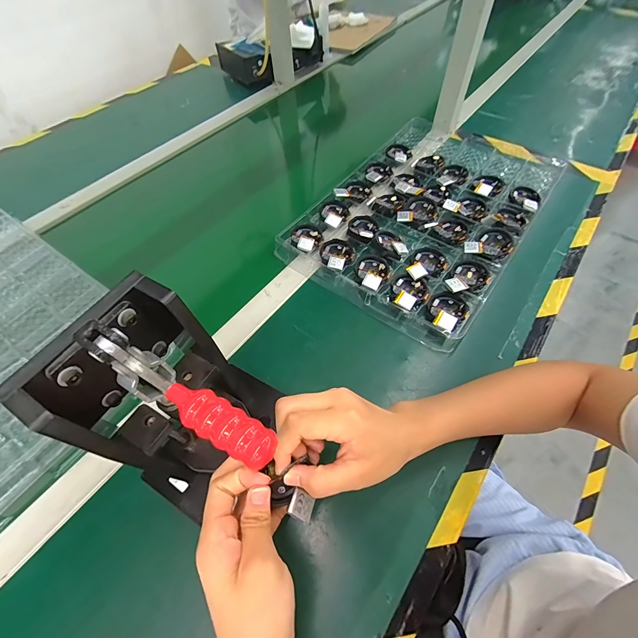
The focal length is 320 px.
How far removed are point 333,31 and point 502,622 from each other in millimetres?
1390

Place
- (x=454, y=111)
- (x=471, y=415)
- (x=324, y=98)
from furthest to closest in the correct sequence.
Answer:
(x=324, y=98)
(x=454, y=111)
(x=471, y=415)

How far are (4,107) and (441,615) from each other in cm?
208.7

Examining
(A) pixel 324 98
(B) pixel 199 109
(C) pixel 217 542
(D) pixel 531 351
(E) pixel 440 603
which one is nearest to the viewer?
(C) pixel 217 542

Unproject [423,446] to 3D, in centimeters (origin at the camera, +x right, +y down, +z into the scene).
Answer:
(8.6, 10.5, 26.0)

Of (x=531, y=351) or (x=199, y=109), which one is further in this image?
(x=199, y=109)

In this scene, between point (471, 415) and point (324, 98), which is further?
point (324, 98)

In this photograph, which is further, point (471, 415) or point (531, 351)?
point (531, 351)

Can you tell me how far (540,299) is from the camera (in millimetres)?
421

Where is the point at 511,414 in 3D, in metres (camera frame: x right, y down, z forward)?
(0.177, 0.088, 0.291)

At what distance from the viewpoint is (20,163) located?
2.272ft

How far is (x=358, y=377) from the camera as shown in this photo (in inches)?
14.78

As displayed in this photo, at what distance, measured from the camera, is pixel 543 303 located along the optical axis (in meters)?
0.42

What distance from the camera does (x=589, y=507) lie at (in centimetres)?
89.7

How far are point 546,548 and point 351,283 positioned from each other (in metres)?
0.39

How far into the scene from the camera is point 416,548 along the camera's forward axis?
0.928 ft

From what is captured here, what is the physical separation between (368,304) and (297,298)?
0.10 metres

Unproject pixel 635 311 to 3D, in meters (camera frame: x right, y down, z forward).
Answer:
(1.273, -0.029, 1.270)

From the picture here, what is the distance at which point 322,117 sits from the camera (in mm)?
1017

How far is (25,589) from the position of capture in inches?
10.80

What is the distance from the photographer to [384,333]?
1.297 feet

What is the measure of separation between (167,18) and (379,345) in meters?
2.07

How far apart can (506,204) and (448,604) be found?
0.54 metres
